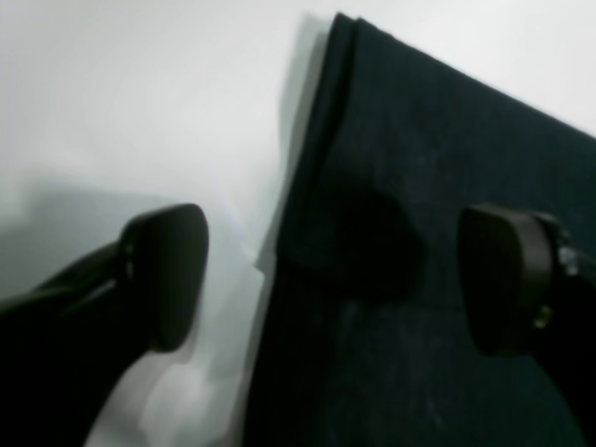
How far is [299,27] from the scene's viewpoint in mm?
148

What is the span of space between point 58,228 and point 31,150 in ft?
0.089

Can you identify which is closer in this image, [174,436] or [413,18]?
[174,436]

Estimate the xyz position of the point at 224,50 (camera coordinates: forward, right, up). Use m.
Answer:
(0.140, -0.028, 0.067)

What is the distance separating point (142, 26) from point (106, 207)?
0.069m

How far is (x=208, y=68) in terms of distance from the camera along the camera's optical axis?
13.7 centimetres

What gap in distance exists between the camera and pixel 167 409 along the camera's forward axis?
11.5cm

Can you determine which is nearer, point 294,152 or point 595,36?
point 294,152

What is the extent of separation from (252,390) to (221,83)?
0.365 ft

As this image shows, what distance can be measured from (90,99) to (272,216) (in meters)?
0.073

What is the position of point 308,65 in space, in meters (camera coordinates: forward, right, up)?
(0.143, 0.005, 0.064)

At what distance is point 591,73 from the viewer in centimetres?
17.7

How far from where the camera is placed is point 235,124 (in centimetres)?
13.5

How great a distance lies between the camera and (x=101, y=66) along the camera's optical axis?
0.427ft

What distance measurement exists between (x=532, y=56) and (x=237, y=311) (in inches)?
7.57

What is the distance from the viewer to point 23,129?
122 mm

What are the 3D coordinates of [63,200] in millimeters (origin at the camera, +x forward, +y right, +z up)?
(120, -74, 7)

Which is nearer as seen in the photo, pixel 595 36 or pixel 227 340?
pixel 227 340

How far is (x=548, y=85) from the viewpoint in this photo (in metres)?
0.169

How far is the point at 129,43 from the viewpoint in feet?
0.439

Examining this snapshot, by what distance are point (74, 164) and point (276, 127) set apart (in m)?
0.068
